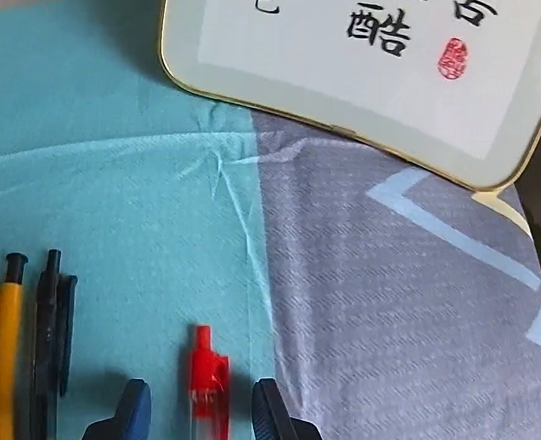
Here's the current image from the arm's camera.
**Question:** Guess how far the spot at (401, 236) is from the lens. [millimetres] Tell me briefly.
**Answer:** The spot at (401, 236) appears at a camera distance of 162 millimeters.

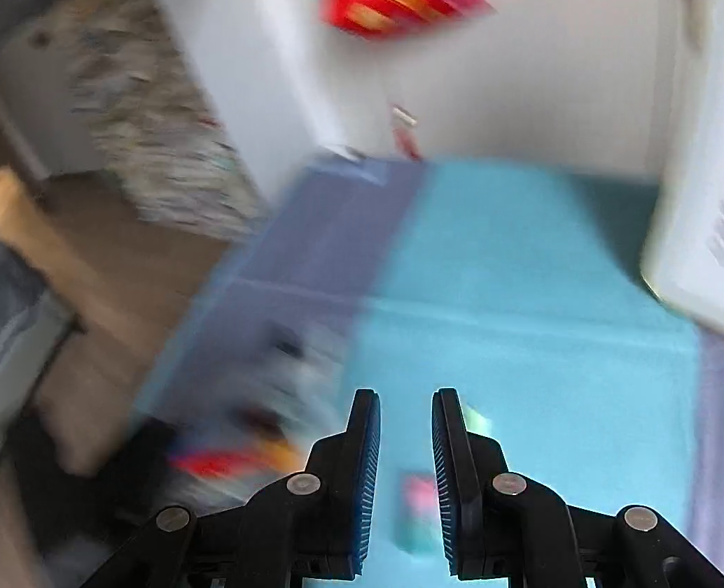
**Question:** Guess how far the spot at (214, 226) is from the lens. [millimetres] Tell me briefly.
**Answer:** The spot at (214, 226) appears at a camera distance of 1343 millimeters.

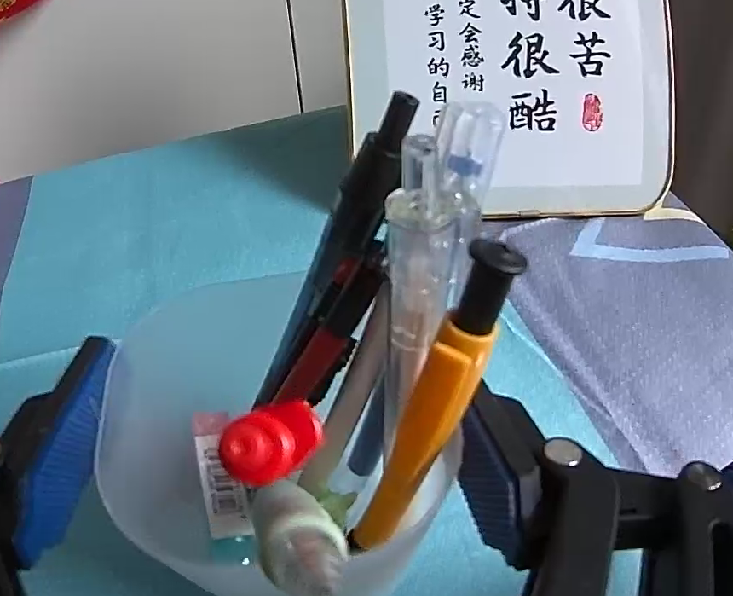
**Question:** Guess how far the spot at (302, 182) is from the lens. [millimetres] Tell me briefly.
**Answer:** The spot at (302, 182) appears at a camera distance of 309 millimeters.

